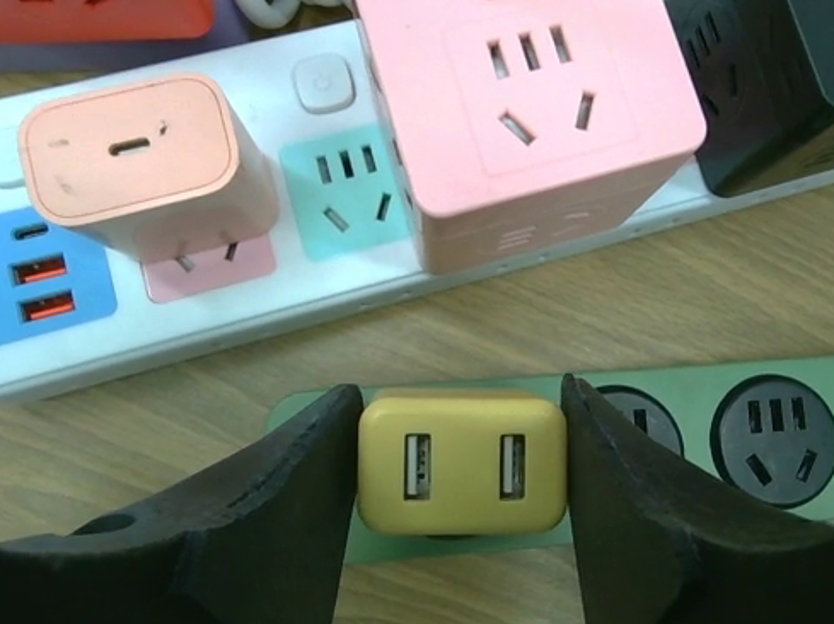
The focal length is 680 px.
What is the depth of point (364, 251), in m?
0.191
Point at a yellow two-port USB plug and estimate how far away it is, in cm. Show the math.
Pixel: (461, 464)
Endpoints: (359, 462), (567, 462)
Span in the image = 567 − 359 = 208 px
Actual span ≈ 3.9 cm
Depth = focal length × actual span / span in the image = 680 × 3.9 / 208 = 12.8 cm
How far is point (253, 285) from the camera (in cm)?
18.9
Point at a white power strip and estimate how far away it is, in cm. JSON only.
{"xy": [159, 352], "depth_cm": 18.8}
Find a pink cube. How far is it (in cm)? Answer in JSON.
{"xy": [524, 67], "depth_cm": 13.6}
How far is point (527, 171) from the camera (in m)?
0.131
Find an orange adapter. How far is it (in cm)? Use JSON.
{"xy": [132, 162], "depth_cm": 14.8}
